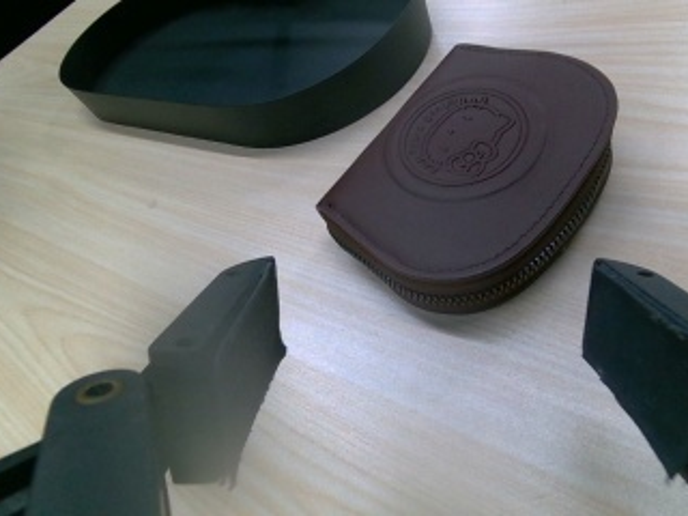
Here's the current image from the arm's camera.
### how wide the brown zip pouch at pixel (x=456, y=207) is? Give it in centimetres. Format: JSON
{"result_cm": 11.0}

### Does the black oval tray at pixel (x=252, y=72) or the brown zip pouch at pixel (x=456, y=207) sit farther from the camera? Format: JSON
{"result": "black oval tray"}

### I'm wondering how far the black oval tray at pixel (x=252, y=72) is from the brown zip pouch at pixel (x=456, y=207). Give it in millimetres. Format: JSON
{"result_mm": 216}

